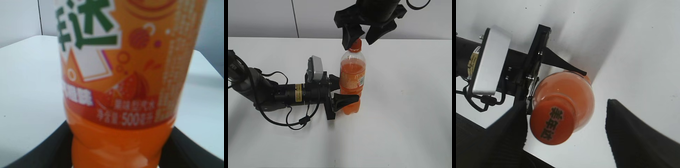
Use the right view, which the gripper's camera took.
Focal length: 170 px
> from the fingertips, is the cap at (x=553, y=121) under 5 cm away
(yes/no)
yes
